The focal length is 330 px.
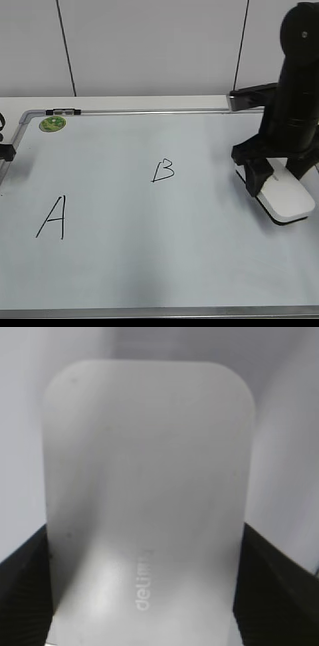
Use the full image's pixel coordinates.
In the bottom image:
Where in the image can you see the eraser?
(145, 493)

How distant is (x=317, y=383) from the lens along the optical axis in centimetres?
16.8

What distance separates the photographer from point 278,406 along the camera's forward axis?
6.81 inches

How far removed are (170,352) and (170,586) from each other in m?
0.115

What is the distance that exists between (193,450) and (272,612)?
0.148 ft

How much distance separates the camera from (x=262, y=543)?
3.96 inches

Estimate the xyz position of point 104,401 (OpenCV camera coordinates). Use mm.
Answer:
(-15, -23, 88)

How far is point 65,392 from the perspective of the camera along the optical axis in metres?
0.088

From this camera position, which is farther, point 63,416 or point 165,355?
point 165,355

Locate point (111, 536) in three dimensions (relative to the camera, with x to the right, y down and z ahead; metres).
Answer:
(-0.014, 0.015, 0.098)

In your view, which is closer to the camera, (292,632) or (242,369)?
(292,632)

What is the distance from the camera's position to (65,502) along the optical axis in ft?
0.314

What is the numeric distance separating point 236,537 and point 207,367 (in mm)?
52

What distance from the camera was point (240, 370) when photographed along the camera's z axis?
165 mm

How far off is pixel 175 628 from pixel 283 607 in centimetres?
4.3

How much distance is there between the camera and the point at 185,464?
0.093 metres

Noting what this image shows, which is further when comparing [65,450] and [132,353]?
[132,353]

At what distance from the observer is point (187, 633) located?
0.108 metres
